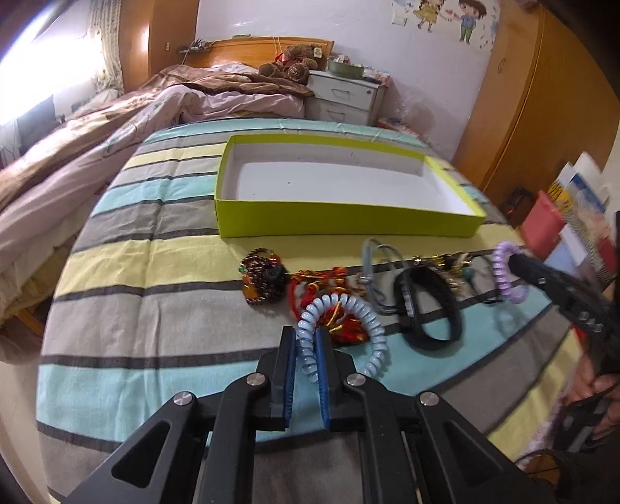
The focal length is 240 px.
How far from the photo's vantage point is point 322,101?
109.2 centimetres

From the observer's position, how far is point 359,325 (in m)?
0.134

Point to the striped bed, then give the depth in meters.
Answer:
(154, 310), 0.127 meters

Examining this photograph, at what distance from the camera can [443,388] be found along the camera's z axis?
0.121 metres

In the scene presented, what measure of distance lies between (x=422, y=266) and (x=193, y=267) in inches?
6.54

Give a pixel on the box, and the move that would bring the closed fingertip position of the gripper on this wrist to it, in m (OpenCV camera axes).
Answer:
(349, 223), offset (0.034, -0.073, 0.056)

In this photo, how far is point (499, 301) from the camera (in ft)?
0.579

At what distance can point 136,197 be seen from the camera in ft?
0.628

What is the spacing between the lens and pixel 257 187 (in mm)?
224

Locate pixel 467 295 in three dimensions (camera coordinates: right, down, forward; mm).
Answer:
(142, 22, 176)

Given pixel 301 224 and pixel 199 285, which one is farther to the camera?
pixel 301 224

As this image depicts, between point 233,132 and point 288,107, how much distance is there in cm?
88.7

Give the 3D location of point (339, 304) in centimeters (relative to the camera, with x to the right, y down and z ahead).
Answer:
(1.8, 1.9, 13.2)

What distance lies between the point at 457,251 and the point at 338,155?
19.0 cm

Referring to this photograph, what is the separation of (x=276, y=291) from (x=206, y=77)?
4.696ft

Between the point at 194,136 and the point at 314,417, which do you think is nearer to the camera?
the point at 314,417

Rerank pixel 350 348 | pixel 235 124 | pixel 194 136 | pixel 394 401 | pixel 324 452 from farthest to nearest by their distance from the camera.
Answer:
1. pixel 235 124
2. pixel 194 136
3. pixel 350 348
4. pixel 324 452
5. pixel 394 401

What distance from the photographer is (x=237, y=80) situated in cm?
96.9

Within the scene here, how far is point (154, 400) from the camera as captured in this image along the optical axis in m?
0.093
